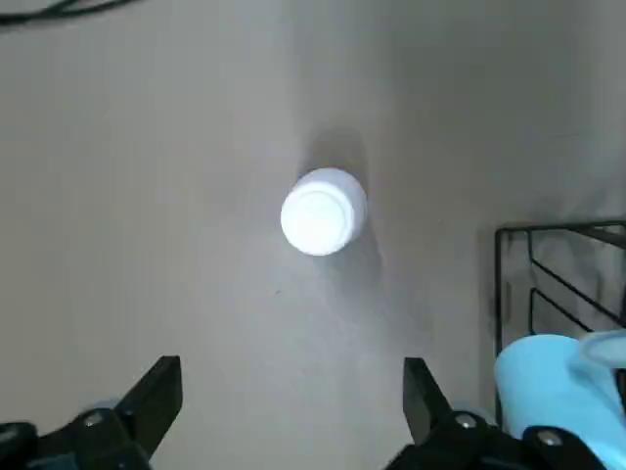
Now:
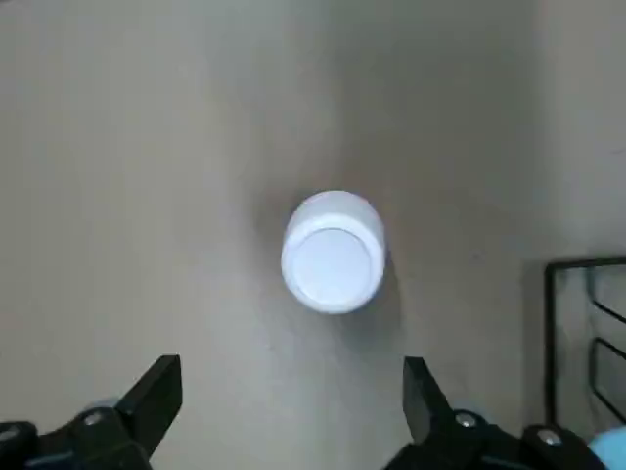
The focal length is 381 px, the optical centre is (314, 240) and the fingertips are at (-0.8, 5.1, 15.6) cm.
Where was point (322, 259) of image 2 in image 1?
[308, 215]
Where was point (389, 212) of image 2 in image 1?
[374, 187]
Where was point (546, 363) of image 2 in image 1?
[495, 313]
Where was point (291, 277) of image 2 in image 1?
[285, 229]
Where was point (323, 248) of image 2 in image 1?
[308, 206]
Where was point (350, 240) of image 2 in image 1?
[329, 200]
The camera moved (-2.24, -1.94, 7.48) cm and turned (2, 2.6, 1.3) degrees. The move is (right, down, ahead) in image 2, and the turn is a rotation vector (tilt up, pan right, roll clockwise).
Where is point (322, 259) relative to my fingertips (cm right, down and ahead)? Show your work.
Match in image 1: (308, 215)
Lens distortion: small
Corrected for the turn = (308, 215) rotated by (-2, -2.6, -1.3) degrees = (290, 229)
Parallax in x = 290 − 322 = -32 px
Pixels from centre = 290 − 314 = -24 px
Depth = (focal length × move right − pixels from centre × move ahead) ÷ parallax = (381 × (-2.24) − (-24) × 7.48) ÷ (-32) = (-853.44 − (-179.52)) ÷ (-32) = -673.92 ÷ (-32) = 21.1 cm
Right of the camera = (x − centre x) × depth ÷ focal length = (322 − 314) × 21.1 ÷ 381 = 0.4 cm
Down from the camera = (y − centre y) × depth ÷ focal length = (259 − 240) × 21.1 ÷ 381 = 1.1 cm
Offset = (right, down, depth) − fingertips = (0.4, 1.1, 21.1) − (-0.8, 5.1, 15.6) = (1.2, -4.0, 5.5) cm
Would the fingertips close on that exact spot? no
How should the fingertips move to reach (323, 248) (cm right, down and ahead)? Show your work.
Match in image 1: (308, 206)
Lens distortion: small
Corrected for the turn = (308, 206) rotated by (-2, -2.6, -1.3) degrees = (290, 220)
Parallax in x = 290 − 323 = -33 px
Pixels from centre = 290 − 314 = -24 px
Depth = (focal length × move right − pixels from centre × move ahead) ÷ parallax = (381 × (-2.24) − (-24) × 7.48) ÷ (-33) = (-853.44 − (-179.52)) ÷ (-33) = -673.92 ÷ (-33) = 20.4 cm
Right of the camera = (x − centre x) × depth ÷ focal length = (323 − 314) × 20.4 ÷ 381 = 0.5 cm
Down from the camera = (y − centre y) × depth ÷ focal length = (248 − 240) × 20.4 ÷ 381 = 0.4 cm
Offset = (right, down, depth) − fingertips = (0.5, 0.4, 20.4) − (-0.8, 5.1, 15.6) = (1.3, -4.7, 4.8) cm
Would the fingertips close on that exact spot? no
